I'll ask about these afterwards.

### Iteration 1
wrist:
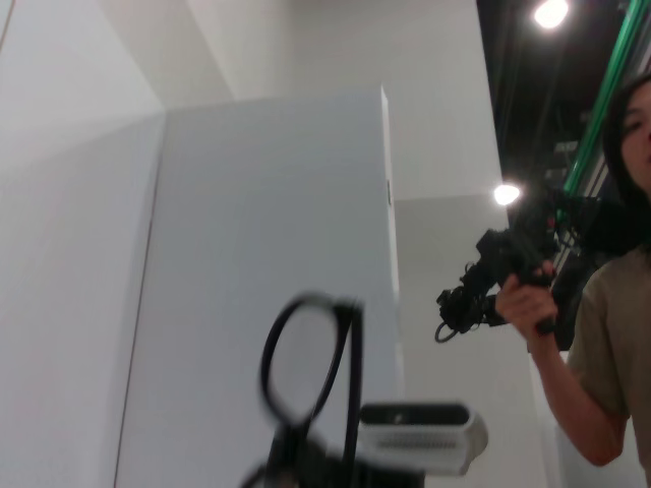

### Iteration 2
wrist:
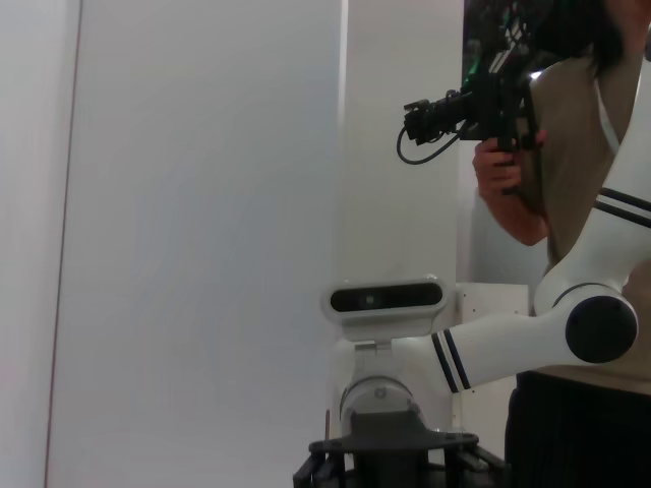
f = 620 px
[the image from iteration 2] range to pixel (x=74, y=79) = 0.90 metres.
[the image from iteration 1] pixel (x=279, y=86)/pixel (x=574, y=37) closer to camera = Pixel (x=279, y=86).
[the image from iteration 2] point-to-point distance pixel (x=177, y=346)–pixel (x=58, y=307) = 0.17 metres.
